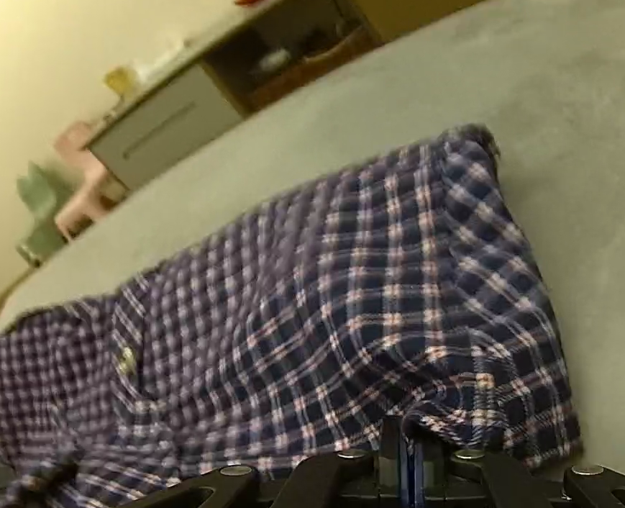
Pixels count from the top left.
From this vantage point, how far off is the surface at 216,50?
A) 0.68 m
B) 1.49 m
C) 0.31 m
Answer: B
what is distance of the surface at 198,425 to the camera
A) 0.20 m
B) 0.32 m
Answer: A
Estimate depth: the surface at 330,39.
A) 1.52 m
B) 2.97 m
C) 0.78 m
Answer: A
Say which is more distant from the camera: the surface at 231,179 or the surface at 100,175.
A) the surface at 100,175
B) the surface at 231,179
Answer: A
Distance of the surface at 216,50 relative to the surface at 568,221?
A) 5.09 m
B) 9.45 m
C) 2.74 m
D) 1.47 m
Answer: D
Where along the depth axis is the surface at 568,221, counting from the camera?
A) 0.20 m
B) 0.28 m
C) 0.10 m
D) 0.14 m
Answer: A
